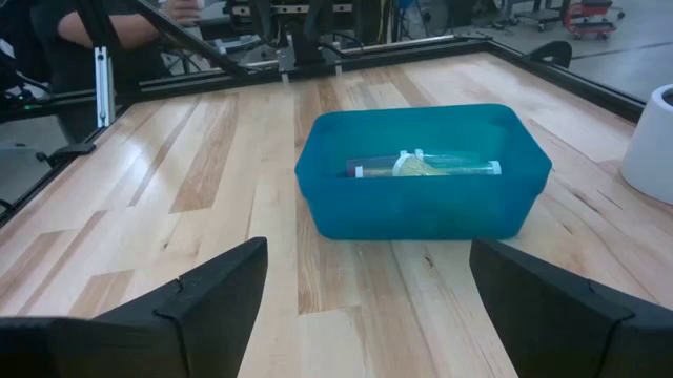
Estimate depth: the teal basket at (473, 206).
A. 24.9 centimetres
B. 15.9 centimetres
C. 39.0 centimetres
A.

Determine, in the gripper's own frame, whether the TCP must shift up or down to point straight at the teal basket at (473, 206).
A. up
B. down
B.

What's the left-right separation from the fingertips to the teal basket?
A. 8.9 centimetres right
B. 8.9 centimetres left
A.

